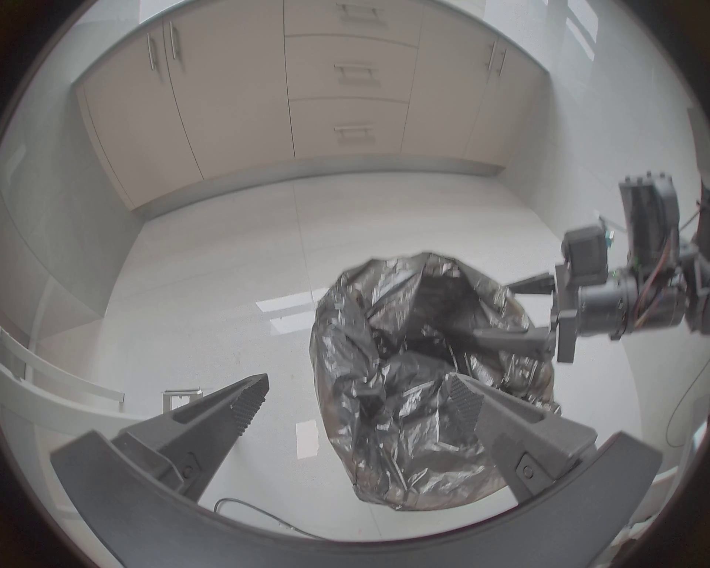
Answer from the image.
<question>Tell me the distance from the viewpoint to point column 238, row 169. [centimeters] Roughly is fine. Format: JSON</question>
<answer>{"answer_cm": 61}</answer>
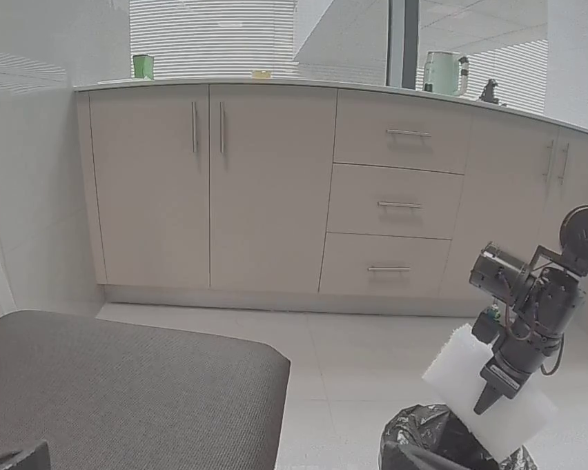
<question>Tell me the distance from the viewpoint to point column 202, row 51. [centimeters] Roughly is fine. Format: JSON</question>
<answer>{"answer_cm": 156}</answer>
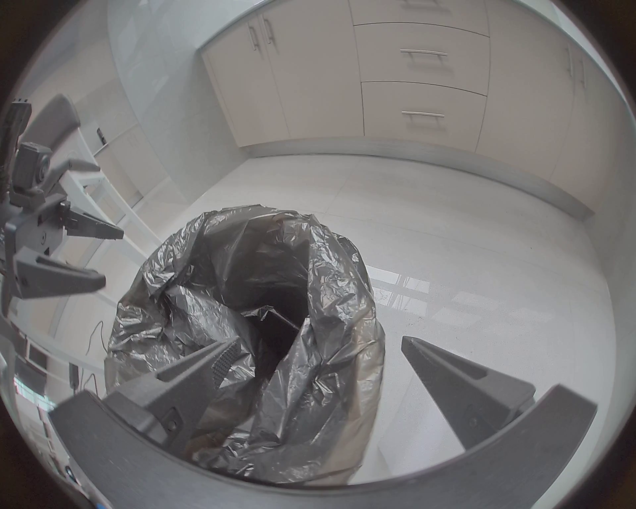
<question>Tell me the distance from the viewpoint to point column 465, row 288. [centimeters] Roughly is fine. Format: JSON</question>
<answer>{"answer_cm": 29}</answer>
